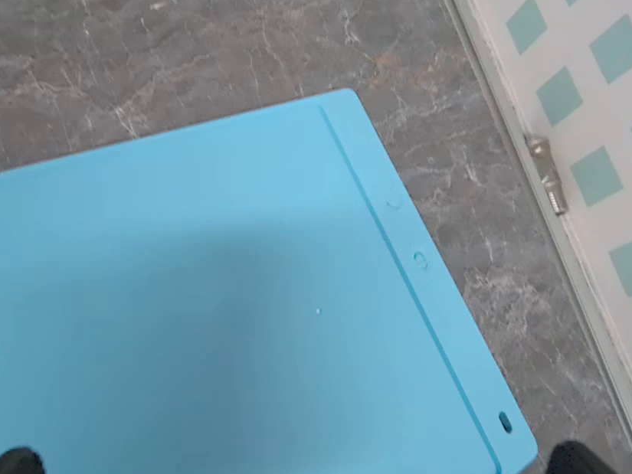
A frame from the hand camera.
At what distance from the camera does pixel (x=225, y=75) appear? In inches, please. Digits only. 10.2
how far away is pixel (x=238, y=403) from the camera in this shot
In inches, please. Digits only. 8.0
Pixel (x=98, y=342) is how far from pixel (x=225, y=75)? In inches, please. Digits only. 5.4
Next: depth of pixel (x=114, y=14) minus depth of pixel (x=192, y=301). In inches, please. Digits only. 1.4
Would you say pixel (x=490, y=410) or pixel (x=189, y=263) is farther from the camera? pixel (x=490, y=410)
